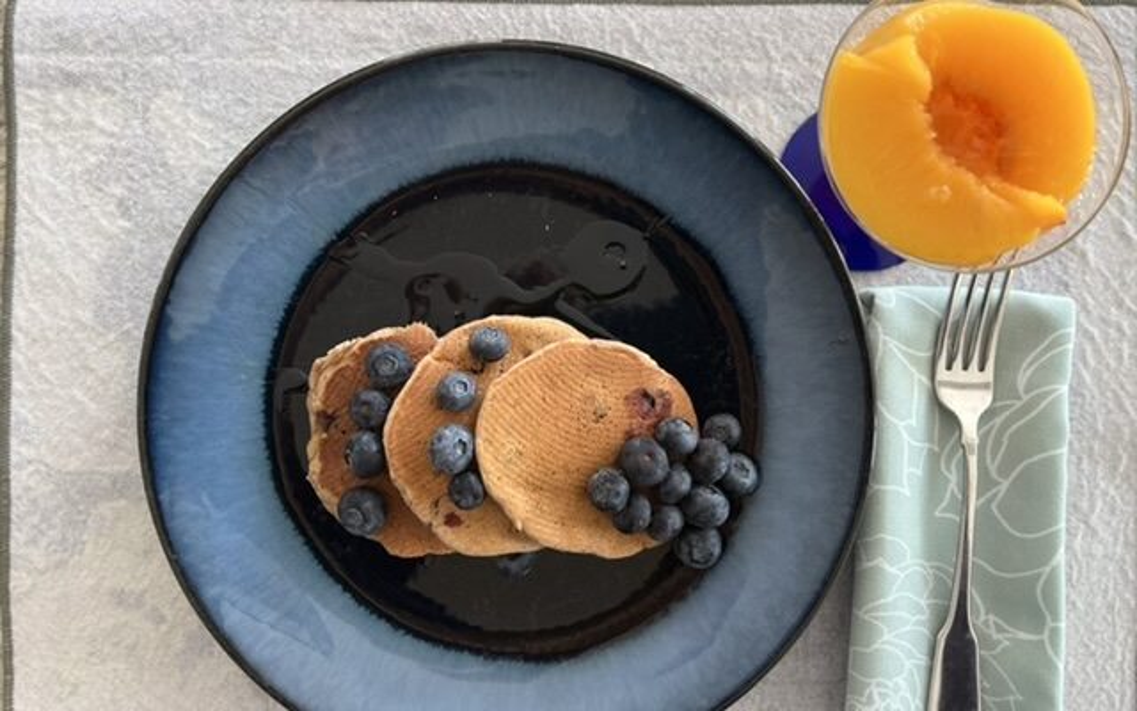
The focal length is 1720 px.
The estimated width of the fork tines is 0.020 m.
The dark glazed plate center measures 0.176 m across.
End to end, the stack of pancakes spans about 0.137 m.
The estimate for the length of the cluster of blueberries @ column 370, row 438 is 0.068 m.
